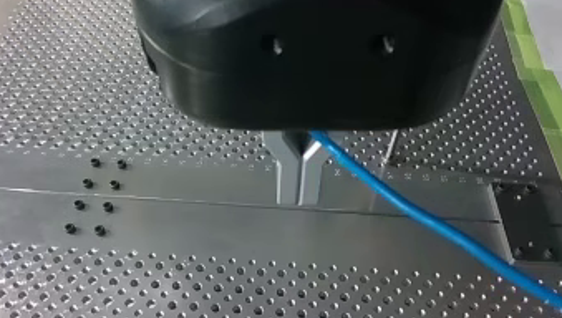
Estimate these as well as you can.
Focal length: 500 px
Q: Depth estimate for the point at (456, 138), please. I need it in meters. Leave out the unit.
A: 0.624
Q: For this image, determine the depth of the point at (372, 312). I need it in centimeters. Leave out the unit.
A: 46.7
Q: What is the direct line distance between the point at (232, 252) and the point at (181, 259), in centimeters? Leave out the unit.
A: 5.1
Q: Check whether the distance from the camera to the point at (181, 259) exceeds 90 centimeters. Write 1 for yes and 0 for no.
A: 0
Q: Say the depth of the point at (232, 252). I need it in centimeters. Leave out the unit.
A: 50.2
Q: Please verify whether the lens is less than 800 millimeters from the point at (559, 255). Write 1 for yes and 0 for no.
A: 1
